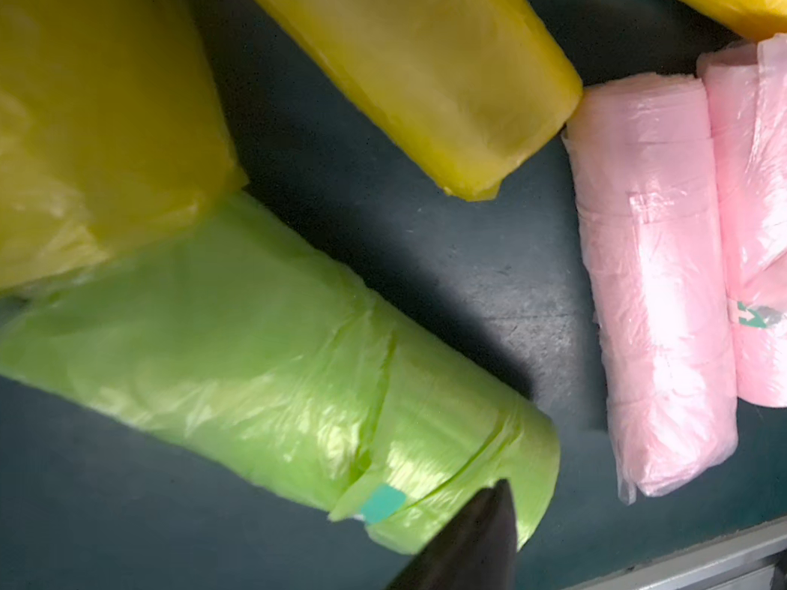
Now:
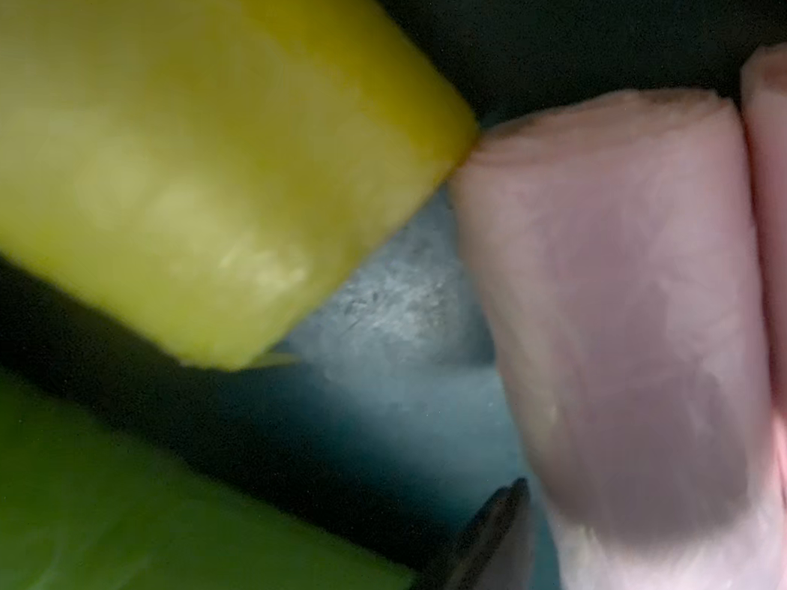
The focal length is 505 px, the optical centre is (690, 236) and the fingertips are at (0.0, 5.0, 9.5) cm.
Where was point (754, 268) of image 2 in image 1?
[712, 155]
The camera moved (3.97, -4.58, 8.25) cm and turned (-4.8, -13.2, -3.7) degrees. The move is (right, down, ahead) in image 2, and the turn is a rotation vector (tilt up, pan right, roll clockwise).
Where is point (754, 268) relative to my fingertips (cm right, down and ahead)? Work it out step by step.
Match in image 1: (712, 155)
Lens distortion: small, but non-square pixels can throw off triangulation
Depth ≈ 8.7 cm
Right of the camera = (x - centre x) · depth / focal length = (754 - 690) · 8.7 / 505 = 1.1 cm
Down from the camera = (y - centre y) · depth / focal length = (268 - 236) · 8.7 / 505 = 0.6 cm
Offset = (right, down, depth) - fingertips = (1.1, 0.6, 8.7) - (0.0, 5.0, 9.5) = (1.1, -4.4, -0.8) cm
Would the fingertips close on that exact spot? no
